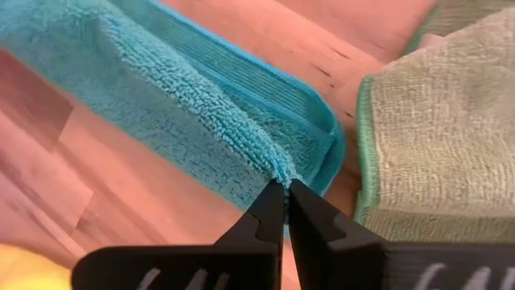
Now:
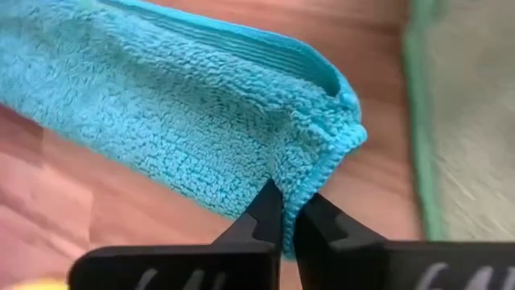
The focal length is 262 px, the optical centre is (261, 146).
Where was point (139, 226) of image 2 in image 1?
[126, 231]
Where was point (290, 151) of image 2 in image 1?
hidden
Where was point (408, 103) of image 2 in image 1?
hidden
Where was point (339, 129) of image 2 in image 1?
hidden
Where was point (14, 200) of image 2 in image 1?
[10, 168]
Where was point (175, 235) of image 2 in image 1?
hidden
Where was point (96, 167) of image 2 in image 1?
[104, 173]
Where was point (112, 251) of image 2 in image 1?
on the gripper
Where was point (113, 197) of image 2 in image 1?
[110, 201]
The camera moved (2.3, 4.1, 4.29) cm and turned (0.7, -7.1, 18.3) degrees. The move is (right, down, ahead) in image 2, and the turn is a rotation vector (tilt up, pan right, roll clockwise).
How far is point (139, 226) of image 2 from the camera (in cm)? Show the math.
Same point in image 1: (126, 231)
Lens distortion: small
Corrected for the turn = (126, 231) rotated by (-0.7, 7.1, -18.3) degrees = (196, 262)
Parallax in x = 196 − 139 = 57 px
Pixels from centre = 196 − 261 = -65 px
Depth = (focal length × move right − pixels from centre × move ahead) ÷ parallax = (262 × 2.3 − (-65) × 4.29) ÷ 57 = (602.6 − (-278.85)) ÷ 57 = 881.45 ÷ 57 = 15.5 cm
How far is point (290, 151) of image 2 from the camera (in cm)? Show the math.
Same point in image 1: hidden, so can't triangulate
Depth ≈ 10.0 cm
